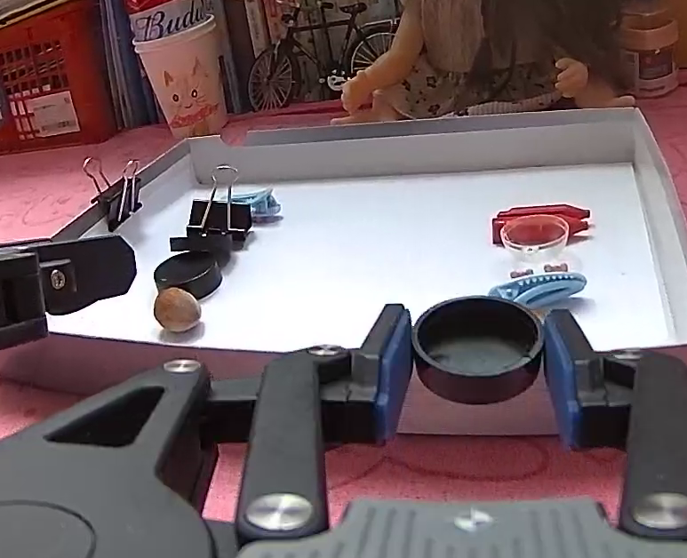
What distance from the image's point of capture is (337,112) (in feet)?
1.878

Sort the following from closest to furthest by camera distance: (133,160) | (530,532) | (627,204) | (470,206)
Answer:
1. (530,532)
2. (627,204)
3. (470,206)
4. (133,160)

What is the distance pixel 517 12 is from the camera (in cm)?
41.3

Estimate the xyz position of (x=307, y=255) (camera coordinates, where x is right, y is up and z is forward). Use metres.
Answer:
(-0.019, 0.012, 0.340)

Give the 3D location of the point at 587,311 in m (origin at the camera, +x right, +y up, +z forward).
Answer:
(0.096, -0.015, 0.252)

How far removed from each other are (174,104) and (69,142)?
0.565ft

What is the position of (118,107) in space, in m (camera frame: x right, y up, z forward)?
(-0.241, 0.168, 0.654)

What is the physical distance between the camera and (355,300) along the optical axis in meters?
0.296

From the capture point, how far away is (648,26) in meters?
0.431

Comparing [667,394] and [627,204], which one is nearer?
[667,394]

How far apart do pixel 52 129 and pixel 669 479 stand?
2.340 feet

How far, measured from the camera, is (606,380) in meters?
0.100

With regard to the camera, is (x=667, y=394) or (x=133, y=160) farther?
(x=133, y=160)

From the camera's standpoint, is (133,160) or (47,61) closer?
(133,160)

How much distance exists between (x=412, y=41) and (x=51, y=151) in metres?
0.407

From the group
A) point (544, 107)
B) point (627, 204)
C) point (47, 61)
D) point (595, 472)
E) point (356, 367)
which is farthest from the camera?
point (47, 61)

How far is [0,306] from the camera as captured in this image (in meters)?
0.134

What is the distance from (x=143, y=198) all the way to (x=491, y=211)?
0.699 feet

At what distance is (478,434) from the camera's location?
0.206 meters

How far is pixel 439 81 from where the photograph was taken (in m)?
0.488

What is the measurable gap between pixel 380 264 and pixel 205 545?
263 mm

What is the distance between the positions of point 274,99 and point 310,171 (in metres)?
0.205

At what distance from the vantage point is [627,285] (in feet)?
0.849
